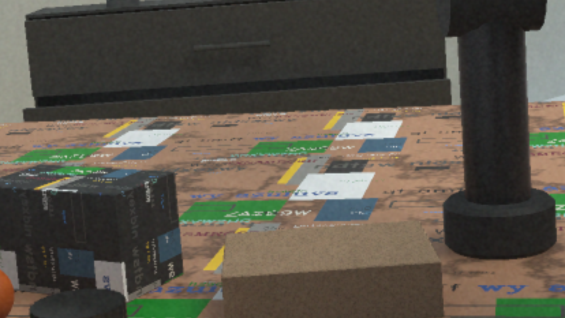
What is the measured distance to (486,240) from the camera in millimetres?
815

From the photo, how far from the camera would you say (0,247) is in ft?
2.705

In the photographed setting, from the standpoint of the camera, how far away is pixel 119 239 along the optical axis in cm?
77.1

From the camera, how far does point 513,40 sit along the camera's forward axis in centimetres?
80.4

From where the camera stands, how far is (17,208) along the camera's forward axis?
2.654 feet

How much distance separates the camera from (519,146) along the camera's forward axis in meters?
0.820
